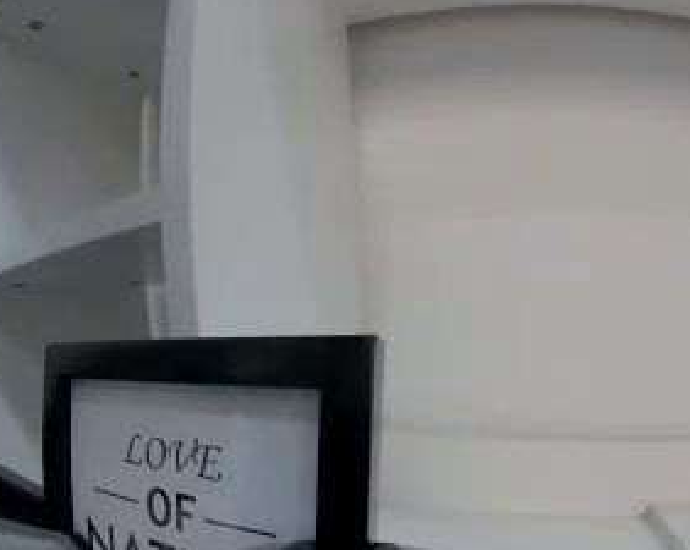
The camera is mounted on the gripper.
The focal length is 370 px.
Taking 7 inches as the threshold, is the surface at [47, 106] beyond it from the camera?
Yes
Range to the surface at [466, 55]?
Approximately 13.8 inches.
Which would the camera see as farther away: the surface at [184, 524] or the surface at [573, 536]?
the surface at [573, 536]
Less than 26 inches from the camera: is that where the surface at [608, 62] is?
Yes
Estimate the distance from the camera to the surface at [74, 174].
Depth: 13.9 inches.
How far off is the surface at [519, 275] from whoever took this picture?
It's roughly 12.8 inches from the lens.
